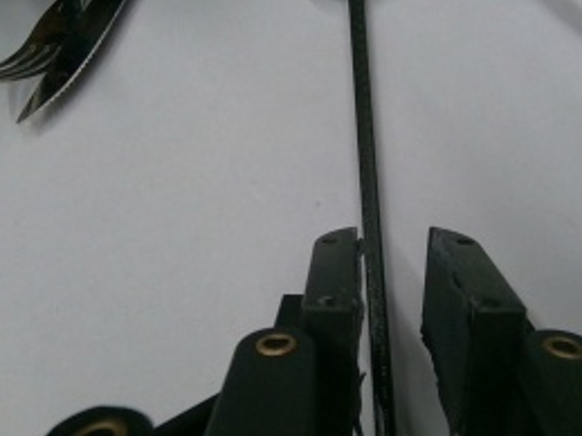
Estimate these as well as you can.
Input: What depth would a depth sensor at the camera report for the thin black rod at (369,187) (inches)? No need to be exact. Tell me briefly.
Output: Maybe 6 inches.
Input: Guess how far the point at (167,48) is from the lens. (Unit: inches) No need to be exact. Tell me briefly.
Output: Depth: 8 inches.
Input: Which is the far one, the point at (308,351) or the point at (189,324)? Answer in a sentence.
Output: The farther one is the point at (189,324).
